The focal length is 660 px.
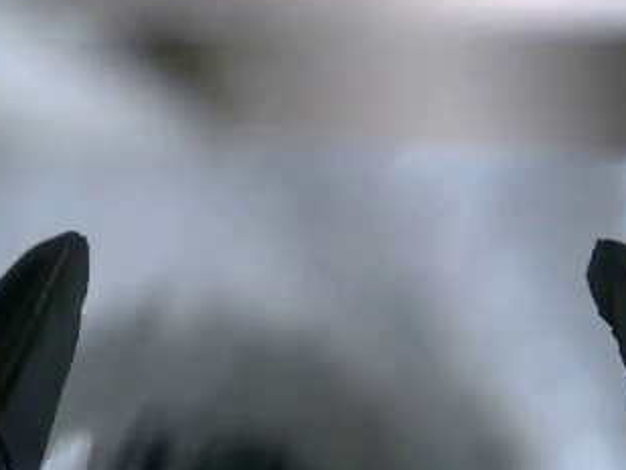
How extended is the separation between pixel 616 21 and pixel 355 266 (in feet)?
1.52

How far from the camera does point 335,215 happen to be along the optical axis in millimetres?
737

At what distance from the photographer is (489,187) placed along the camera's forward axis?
2.342 ft

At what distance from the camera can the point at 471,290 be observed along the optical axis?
711 millimetres

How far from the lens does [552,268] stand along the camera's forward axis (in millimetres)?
700

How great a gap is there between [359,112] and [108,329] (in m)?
0.39

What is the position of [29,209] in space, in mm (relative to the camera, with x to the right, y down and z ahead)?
(-339, -30, 785)

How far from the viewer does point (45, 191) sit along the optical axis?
2.570 ft

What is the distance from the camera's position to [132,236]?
76.7cm

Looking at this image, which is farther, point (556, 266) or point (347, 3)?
point (556, 266)

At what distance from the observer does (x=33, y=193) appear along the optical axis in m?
0.79

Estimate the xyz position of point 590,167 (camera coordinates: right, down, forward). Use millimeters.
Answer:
(287, -70, 701)

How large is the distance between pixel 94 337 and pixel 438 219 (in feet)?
1.38

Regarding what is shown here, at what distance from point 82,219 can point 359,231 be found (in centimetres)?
32.7

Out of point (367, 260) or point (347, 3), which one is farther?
point (367, 260)

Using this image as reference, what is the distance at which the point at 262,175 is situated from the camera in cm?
75.0

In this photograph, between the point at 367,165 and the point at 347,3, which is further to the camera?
the point at 367,165

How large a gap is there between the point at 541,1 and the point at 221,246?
0.51 meters

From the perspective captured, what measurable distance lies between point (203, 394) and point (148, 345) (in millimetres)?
85

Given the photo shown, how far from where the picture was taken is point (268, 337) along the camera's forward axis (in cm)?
74.0

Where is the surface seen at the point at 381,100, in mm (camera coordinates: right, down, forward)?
(61, -119, 602)
